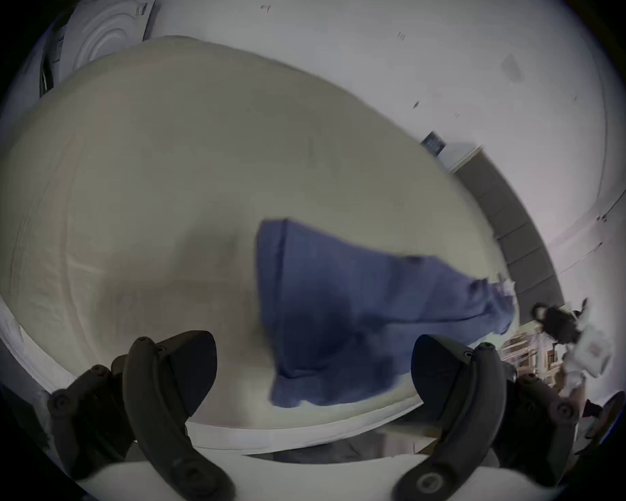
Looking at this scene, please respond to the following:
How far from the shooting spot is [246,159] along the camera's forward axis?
0.684ft

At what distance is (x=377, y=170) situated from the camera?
366 millimetres

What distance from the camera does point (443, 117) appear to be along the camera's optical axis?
85.1 centimetres

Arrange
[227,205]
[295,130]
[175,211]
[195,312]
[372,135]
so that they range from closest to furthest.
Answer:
[195,312]
[175,211]
[227,205]
[295,130]
[372,135]

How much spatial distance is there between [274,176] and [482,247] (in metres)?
0.83

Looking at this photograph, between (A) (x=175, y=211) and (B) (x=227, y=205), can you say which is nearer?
(A) (x=175, y=211)

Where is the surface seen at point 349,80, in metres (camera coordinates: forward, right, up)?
(0.739, 0.182, 0.876)

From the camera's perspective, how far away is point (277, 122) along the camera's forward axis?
282mm

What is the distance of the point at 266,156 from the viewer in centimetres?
22.7

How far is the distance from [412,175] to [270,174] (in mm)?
449

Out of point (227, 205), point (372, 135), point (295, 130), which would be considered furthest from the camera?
point (372, 135)

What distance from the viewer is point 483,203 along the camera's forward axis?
875mm

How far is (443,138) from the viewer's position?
3.202 ft

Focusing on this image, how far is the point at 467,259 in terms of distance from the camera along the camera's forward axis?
42.3 cm

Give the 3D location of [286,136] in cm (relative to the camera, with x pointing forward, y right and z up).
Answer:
(26.8, -4.3, 17.7)

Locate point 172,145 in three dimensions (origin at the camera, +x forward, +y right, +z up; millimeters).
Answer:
(165, -165, 121)

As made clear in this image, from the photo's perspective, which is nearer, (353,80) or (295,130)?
(295,130)

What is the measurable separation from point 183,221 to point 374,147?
18.24 inches

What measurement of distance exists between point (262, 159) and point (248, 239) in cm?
11.8

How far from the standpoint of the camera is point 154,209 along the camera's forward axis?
0.13m

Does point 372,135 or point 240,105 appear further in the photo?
point 372,135

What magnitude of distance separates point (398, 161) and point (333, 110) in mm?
235

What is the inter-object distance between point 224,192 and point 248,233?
5.1 cm
